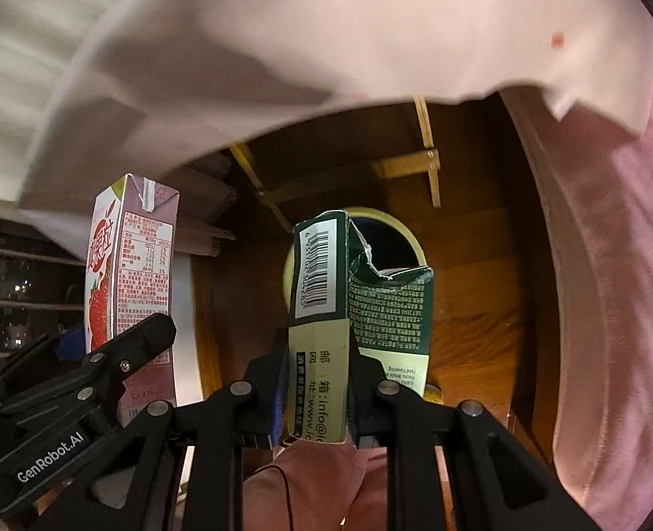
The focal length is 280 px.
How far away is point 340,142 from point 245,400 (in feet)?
2.62

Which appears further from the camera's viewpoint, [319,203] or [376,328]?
[319,203]

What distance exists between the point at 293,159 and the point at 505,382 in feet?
2.83

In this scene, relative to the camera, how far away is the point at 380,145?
0.72 meters

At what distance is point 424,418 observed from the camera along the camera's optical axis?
0.06 m

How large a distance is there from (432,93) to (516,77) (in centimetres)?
6.7

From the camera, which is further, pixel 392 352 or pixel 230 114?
pixel 230 114

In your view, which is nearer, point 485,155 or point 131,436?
point 131,436

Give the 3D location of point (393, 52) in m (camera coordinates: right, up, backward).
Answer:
(0.038, 0.118, -0.116)

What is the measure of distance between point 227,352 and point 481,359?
2.507ft

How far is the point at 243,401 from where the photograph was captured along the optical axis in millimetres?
71

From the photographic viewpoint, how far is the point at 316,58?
0.401 feet

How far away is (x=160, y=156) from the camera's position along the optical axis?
20.2cm

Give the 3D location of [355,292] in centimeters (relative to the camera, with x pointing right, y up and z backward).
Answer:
(1.5, -1.3, -13.7)

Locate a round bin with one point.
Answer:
(402, 237)

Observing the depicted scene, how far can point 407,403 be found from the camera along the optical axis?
0.229 ft

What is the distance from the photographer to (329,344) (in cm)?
9.7

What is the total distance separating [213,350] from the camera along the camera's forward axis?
87.9cm
